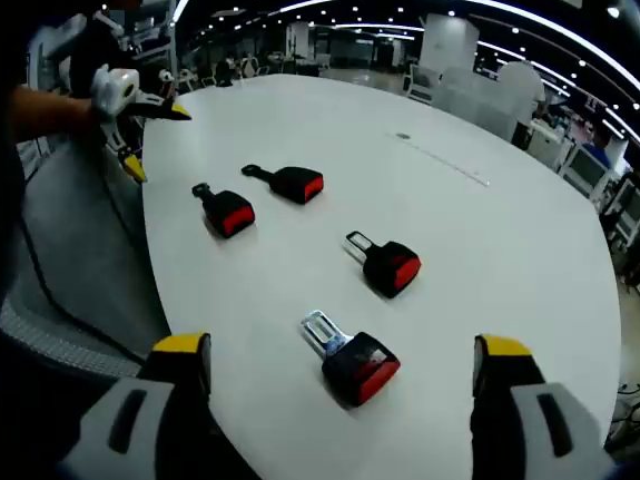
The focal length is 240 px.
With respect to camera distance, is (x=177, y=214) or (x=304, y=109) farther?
(x=304, y=109)

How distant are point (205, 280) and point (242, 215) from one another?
0.291ft

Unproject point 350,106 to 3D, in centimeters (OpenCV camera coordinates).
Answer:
(10.6, -48.8, 75.9)

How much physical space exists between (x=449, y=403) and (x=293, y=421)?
0.13 metres

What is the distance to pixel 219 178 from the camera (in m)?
0.38

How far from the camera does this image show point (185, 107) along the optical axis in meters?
0.87

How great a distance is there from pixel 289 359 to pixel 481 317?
0.665ft

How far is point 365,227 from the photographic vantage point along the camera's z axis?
297 mm

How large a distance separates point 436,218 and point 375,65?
5839mm

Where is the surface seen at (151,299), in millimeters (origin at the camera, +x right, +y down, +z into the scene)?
(-203, 72, 225)

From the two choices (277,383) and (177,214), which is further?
(177,214)

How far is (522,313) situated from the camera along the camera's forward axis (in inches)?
7.90

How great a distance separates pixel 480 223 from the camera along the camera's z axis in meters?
0.32

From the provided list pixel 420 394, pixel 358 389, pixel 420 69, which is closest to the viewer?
pixel 358 389

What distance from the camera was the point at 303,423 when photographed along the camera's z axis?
0.14m

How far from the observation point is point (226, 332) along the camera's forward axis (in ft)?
0.63

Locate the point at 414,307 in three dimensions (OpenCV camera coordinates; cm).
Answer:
(9.4, 6.9, 21.6)

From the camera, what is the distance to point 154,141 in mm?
548

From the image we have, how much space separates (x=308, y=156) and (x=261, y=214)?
188mm

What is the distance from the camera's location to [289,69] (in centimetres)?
415.9

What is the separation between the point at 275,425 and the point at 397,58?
19.733 ft

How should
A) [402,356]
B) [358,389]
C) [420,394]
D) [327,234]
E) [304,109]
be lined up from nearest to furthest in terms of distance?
[358,389] → [420,394] → [402,356] → [327,234] → [304,109]

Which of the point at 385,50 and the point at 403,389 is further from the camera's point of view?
the point at 385,50
